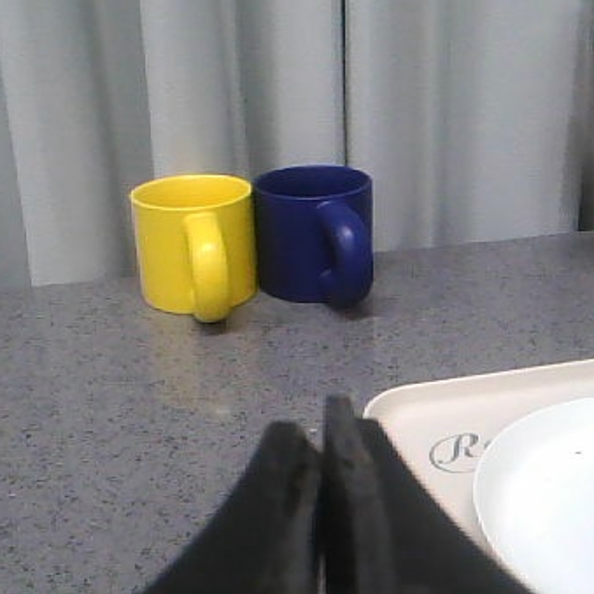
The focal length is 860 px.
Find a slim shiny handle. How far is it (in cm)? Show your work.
Pixel: (202, 225)
Edges: (202, 212), (213, 320)
Span in pixels = sqrt((213 - 202)**2 + (320 - 212)**2) = 109 px
Physical span ~ 7.4 cm
Depth = focal length * physical span / span in pixels = 860 * 7.4 / 109 = 58.4 cm
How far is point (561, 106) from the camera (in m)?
0.697
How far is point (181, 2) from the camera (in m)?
0.623
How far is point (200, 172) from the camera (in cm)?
67.0
